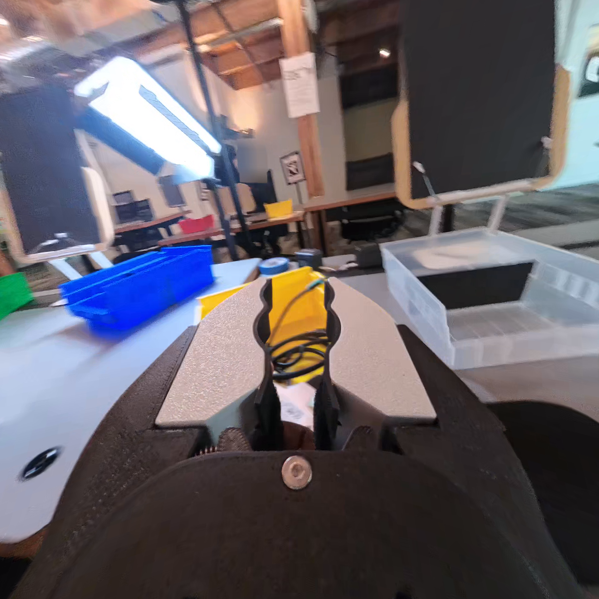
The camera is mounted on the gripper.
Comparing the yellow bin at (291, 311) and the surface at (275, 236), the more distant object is the surface at (275, 236).
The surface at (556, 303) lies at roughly 374 mm from the camera.
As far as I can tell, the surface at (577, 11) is 3201 mm from the camera.
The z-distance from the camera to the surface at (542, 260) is 398 mm.
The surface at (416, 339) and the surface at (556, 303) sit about 446 mm from each other.
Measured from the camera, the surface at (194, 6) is 2548 mm away.
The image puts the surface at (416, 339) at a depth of 87 mm.
